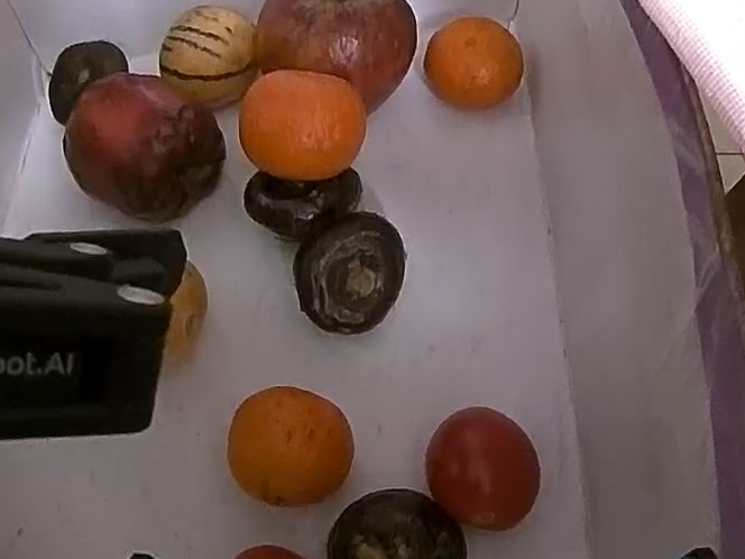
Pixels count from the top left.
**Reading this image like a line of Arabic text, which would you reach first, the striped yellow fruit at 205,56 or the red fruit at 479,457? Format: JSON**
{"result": "the red fruit"}

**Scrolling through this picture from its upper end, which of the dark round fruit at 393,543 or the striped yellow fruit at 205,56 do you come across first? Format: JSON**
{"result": "the striped yellow fruit"}

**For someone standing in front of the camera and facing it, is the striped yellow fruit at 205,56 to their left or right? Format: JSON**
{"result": "right"}

